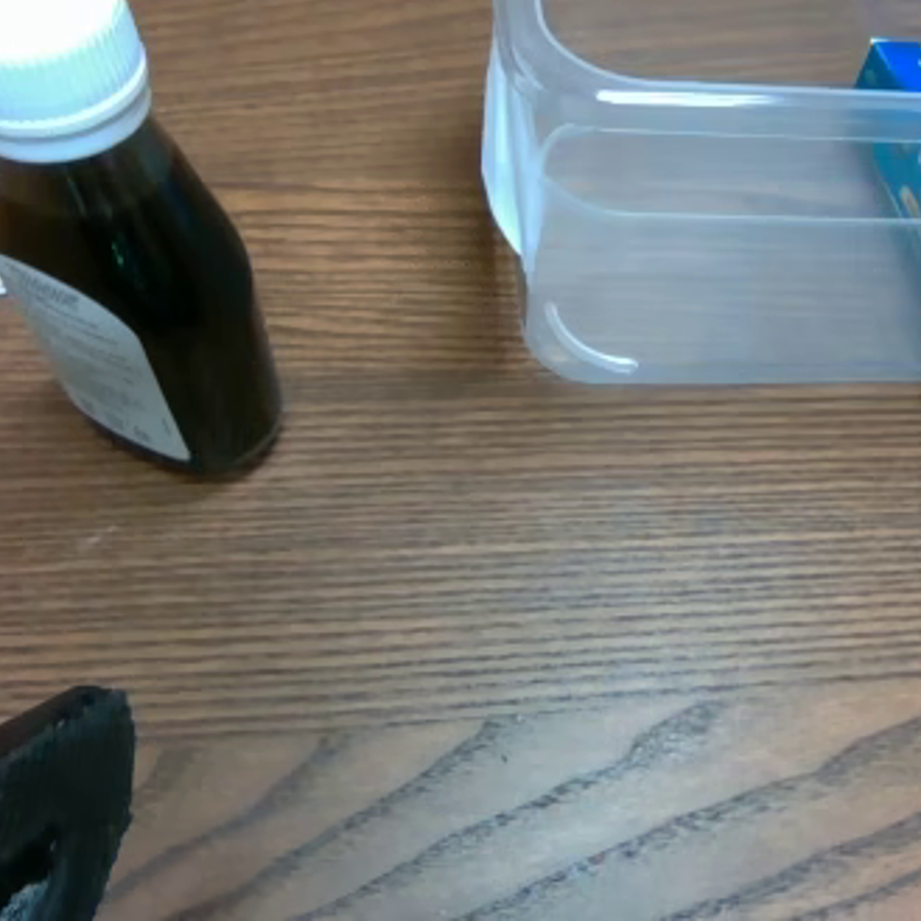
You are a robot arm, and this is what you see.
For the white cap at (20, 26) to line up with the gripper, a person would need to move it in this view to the right.
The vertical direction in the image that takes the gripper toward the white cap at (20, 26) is up.
